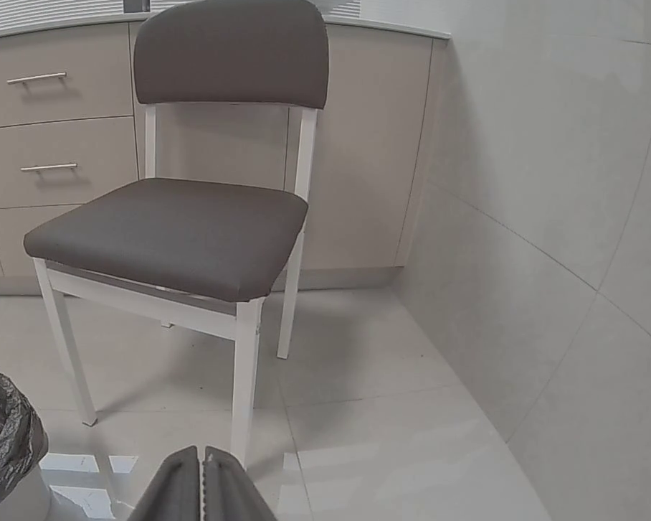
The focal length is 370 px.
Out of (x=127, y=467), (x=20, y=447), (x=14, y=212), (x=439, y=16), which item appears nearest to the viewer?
(x=20, y=447)

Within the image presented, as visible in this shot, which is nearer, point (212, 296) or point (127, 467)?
point (212, 296)

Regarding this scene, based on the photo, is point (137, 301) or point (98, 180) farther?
point (98, 180)

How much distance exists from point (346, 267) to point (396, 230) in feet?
0.598

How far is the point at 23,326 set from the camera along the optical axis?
803 mm

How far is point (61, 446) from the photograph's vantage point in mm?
558

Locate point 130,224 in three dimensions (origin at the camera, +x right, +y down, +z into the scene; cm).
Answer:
(-27.4, -5.2, 47.7)

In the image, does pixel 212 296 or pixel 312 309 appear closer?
pixel 212 296

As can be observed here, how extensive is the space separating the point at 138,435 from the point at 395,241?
87.9 cm

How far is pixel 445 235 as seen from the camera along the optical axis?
1.034m

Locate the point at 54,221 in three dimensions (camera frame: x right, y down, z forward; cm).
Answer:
(-40.7, -6.2, 46.4)

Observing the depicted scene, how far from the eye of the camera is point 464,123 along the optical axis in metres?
0.919

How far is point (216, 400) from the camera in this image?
30.37 inches

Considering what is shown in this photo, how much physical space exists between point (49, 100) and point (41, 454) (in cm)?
76.8

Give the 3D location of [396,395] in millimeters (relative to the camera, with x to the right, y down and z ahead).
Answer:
(180, 317, 899)

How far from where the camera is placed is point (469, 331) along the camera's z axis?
95.8cm

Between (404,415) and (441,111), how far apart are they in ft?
2.503

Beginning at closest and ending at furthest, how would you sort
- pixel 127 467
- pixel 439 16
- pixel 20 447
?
pixel 20 447
pixel 127 467
pixel 439 16

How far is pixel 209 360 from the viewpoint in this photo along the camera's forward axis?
87.6cm

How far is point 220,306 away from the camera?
17.18 inches

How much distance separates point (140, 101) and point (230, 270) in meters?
0.504

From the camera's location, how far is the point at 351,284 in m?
1.274

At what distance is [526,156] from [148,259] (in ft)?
2.489
